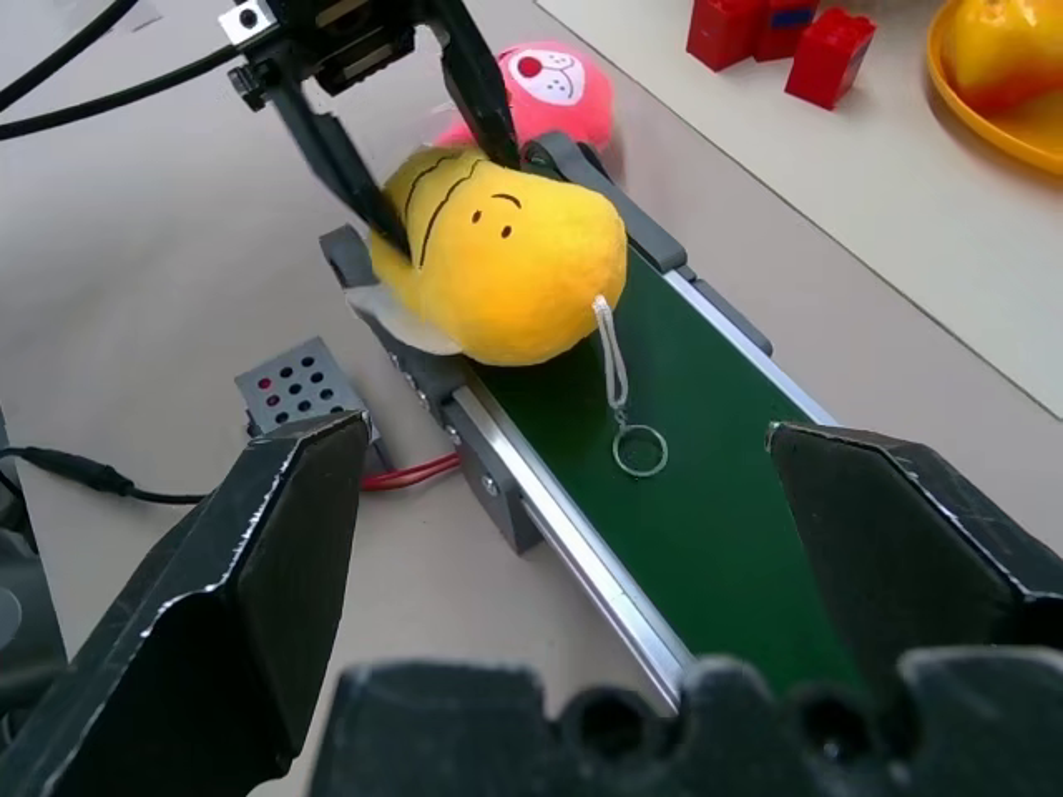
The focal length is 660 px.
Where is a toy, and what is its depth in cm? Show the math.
Location: (507, 264)
Endpoints: (460, 354), (528, 173)
Size in the image = √((528 - 460)² + (354 - 173)²) = 193 px
True size ≈ 5.5 cm
Distance from the camera = focal length · true size / size in the image = 660 · 5.5 / 193 = 18.8 cm
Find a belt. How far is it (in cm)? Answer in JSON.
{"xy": [698, 498], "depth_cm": 19.4}
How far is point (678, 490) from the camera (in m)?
0.196
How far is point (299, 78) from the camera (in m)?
0.212
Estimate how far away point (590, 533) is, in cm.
19.1
